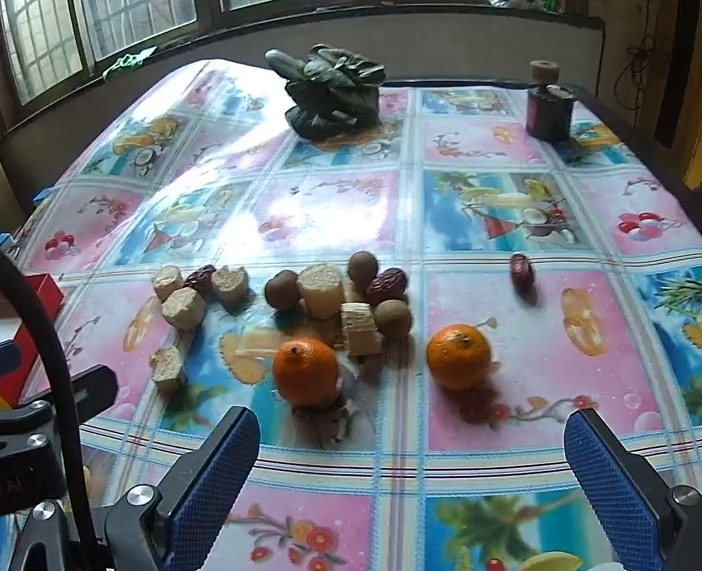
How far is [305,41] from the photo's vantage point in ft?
3.76

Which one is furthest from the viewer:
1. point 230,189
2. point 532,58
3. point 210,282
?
point 532,58

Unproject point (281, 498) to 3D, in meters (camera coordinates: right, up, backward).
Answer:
(-0.036, -0.100, -0.166)

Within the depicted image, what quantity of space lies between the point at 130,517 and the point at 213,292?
0.741ft

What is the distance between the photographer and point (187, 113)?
1.643ft

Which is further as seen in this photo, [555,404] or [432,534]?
[555,404]

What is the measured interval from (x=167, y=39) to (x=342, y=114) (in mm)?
1352

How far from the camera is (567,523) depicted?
13.0 centimetres

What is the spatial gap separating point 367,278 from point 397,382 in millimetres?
73

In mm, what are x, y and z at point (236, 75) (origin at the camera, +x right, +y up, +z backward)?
(-199, 343, -563)

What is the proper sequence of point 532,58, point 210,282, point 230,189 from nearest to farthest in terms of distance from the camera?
point 210,282, point 230,189, point 532,58

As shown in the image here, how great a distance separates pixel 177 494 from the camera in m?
0.07

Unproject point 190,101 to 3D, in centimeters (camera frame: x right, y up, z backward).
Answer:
(-25.1, 27.6, -51.4)

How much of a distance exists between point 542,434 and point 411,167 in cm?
28.2

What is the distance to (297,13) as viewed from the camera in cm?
112.8

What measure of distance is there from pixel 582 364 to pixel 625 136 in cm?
37.7

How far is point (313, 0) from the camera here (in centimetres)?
115.2

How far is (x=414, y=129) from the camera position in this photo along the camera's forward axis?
0.45 metres

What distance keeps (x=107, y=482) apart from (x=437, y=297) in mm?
236

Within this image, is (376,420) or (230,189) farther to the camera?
(230,189)

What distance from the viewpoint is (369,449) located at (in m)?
0.18

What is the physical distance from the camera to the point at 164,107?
50.2 cm

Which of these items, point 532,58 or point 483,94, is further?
point 532,58
